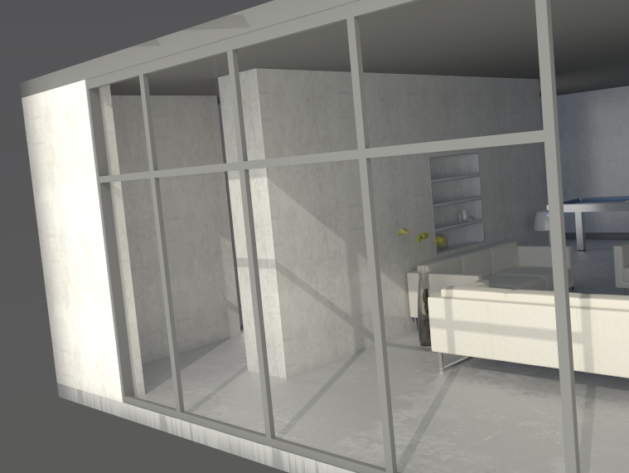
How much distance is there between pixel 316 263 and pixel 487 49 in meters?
2.24

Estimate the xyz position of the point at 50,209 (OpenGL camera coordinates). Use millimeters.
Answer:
(-2215, 227, -6198)

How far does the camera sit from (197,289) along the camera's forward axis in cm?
738

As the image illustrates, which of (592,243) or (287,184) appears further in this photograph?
(592,243)

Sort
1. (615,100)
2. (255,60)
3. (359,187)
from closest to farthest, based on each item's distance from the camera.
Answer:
(255,60) → (359,187) → (615,100)

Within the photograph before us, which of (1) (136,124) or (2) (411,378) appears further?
(1) (136,124)

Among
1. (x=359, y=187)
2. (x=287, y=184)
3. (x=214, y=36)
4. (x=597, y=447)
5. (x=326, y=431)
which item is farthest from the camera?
(x=359, y=187)

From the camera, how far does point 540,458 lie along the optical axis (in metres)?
4.04

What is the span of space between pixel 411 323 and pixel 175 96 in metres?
3.20

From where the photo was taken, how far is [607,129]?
1209 centimetres

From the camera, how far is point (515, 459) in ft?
13.3

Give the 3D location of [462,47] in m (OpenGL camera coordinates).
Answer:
(1.14, 1.46, -5.64)

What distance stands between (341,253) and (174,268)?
69.3 inches

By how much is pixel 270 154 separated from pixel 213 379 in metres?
1.94

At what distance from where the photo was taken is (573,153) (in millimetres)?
12555

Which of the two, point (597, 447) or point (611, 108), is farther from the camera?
point (611, 108)

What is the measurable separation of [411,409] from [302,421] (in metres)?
0.74

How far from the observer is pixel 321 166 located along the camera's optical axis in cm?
630

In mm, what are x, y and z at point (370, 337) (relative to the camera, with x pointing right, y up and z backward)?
(518, -925, -6765)

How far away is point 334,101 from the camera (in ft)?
21.0

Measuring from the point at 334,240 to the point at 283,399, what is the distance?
5.10 feet

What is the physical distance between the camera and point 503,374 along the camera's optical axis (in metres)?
5.57

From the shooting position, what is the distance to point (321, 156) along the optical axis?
3.95 m
